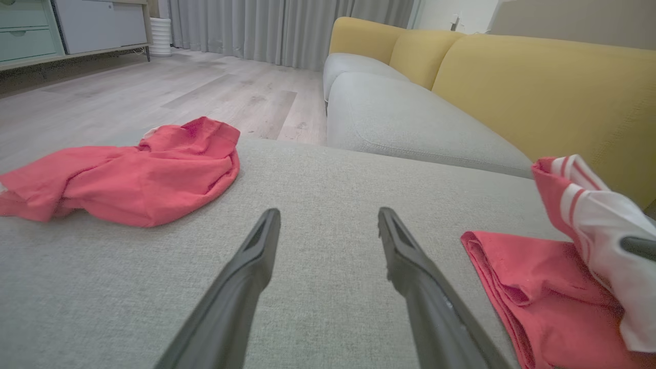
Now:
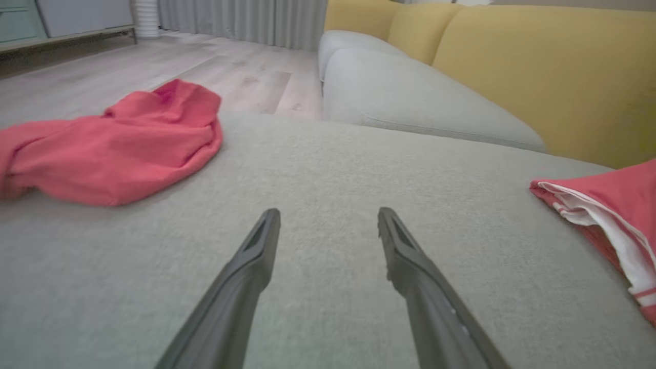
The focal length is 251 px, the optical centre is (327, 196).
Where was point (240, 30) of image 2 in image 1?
[248, 50]
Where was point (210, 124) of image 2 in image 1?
[229, 155]
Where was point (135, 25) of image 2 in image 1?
[148, 44]
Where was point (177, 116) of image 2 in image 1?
[202, 148]
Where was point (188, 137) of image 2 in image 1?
[212, 168]
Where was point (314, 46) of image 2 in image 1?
[320, 67]
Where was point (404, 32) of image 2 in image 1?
[405, 56]
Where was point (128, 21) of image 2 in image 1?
[143, 39]
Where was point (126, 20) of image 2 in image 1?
[141, 39]
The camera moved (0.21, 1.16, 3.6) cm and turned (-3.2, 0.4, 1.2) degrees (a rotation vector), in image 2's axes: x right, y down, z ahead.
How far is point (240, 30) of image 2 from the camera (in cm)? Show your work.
In image 1: (248, 50)
Lens distortion: small
With the camera's turn undone = (248, 50) rotated by (3.2, -0.4, -1.2) degrees = (240, 32)
Parallax in y = 32 - 30 = 2 px, too small to triangulate
Depth ≈ 310.1 cm
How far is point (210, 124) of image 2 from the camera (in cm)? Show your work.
In image 1: (229, 155)
Lens distortion: small
With the camera's turn undone = (229, 155) rotated by (3.2, -0.4, -1.2) degrees = (225, 142)
Parallax in y = 142 - 124 = 18 px
Pixels from centre = 142 - 196 = -54 px
Depth = (focal length * move down - pixels from centre * move ahead) / parallax = (251 * 1.16 - (-54) * 3.6) / 18 = (291.16 - (-194.4)) / 18 = 485.56 / 18 = 27.0 cm
